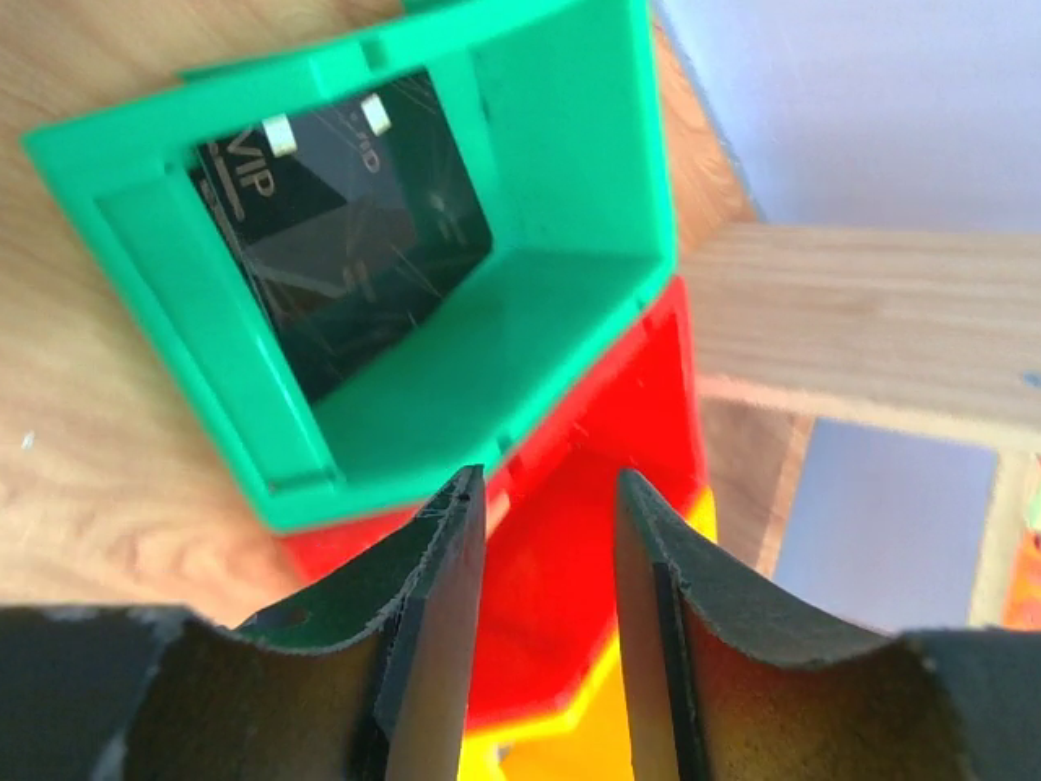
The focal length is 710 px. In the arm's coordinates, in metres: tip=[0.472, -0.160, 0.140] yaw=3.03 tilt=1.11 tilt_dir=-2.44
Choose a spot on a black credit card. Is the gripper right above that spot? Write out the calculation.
Black credit card: pixel (340, 244)
Going straight down, the gripper lands at: (307, 425)
Error right in the image: about 0.046 m
Error up in the image: about 0.050 m
Image right, in the arm's axes = (cos(yaw), sin(yaw)) = (cos(3.03), sin(3.03)) = (-0.994, 0.111)
Image up, in the arm's axes = (-sin(yaw), cos(yaw)) = (-0.111, -0.994)
Move = error right * image right + error up * image up = 0.046 * (-0.994, 0.111) + 0.050 * (-0.111, -0.994) = (-0.051, -0.045) m
New position = tip + move = (0.472, -0.160) + (-0.051, -0.045) = (0.421, -0.205) m
Distance to move = sqrt((-0.051)^2 + (-0.045)^2) = 0.068 m
Lined up (within 0.02 m)? 0.068 >= 0.02, so no
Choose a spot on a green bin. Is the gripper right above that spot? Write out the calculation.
Green bin: pixel (568, 326)
Going straight down, the gripper lands at: (307, 425)
Error right in the image: about 0.096 m
Error up in the image: about 0.023 m
Image right, in the arm's axes = (cos(yaw), sin(yaw)) = (cos(3.03), sin(3.03)) = (-0.994, 0.111)
Image up, in the arm's axes = (-sin(yaw), cos(yaw)) = (-0.111, -0.994)
Move = error right * image right + error up * image up = 0.096 * (-0.994, 0.111) + 0.023 * (-0.111, -0.994) = (-0.098, -0.012) m
New position = tip + move = (0.472, -0.160) + (-0.098, -0.012) = (0.374, -0.172) m
Distance to move = sqrt((-0.098)^2 + (-0.012)^2) = 0.099 m
Lined up (within 0.02 m)? 0.099 >= 0.02, so no
